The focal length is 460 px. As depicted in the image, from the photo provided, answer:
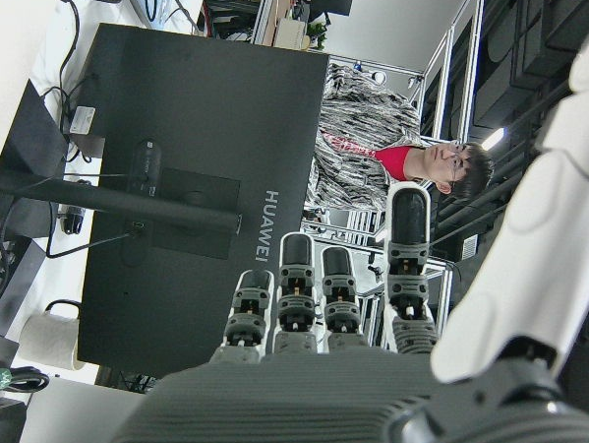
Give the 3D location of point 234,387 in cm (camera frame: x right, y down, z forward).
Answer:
(-1.4, 3.8, 10.3)

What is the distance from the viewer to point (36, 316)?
77.5 cm

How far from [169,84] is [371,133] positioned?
1.114 m

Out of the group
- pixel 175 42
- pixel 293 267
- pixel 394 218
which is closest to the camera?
pixel 394 218

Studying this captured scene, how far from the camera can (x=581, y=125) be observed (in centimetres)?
8.7

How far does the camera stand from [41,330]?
0.760m

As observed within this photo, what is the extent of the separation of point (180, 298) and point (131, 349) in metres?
0.117

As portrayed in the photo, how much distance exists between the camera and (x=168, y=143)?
0.688 metres

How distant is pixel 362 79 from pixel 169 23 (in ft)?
2.741

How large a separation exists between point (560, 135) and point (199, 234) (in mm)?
625

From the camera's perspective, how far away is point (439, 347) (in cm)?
10.1

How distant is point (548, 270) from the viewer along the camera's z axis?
8.6 centimetres

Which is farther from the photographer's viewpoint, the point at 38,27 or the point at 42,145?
the point at 42,145

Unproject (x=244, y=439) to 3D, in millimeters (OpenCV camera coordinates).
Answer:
(-11, 46, 96)

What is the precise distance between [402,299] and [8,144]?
0.568 m

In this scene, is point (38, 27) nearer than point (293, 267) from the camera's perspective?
No

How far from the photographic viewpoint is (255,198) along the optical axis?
0.675 meters

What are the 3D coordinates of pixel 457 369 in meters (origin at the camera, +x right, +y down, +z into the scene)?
(0.034, 0.031, 0.094)

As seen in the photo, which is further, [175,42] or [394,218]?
[175,42]

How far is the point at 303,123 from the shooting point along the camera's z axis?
2.206 ft

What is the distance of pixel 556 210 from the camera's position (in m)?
0.086

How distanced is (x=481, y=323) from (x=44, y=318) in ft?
2.745

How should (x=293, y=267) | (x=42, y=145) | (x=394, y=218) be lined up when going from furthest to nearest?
1. (x=42, y=145)
2. (x=293, y=267)
3. (x=394, y=218)
